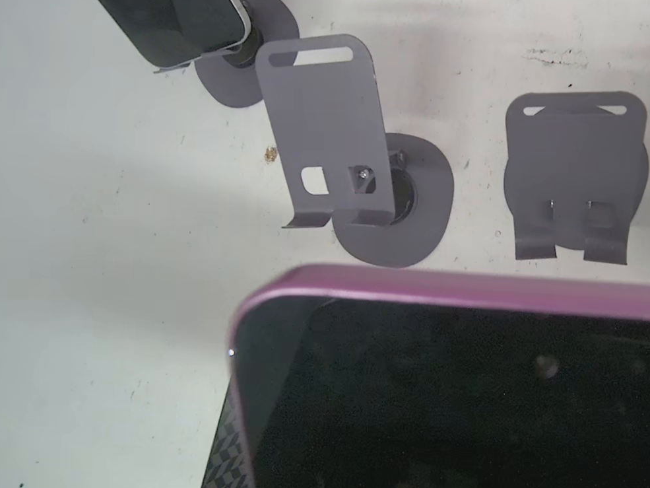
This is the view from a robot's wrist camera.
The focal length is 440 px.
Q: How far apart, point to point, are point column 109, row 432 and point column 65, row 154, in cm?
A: 20.9
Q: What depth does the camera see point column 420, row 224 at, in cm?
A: 27.6
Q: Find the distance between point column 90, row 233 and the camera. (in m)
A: 0.418
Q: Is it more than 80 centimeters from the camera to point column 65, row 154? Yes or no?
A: No
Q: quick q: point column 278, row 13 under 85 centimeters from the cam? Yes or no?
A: Yes
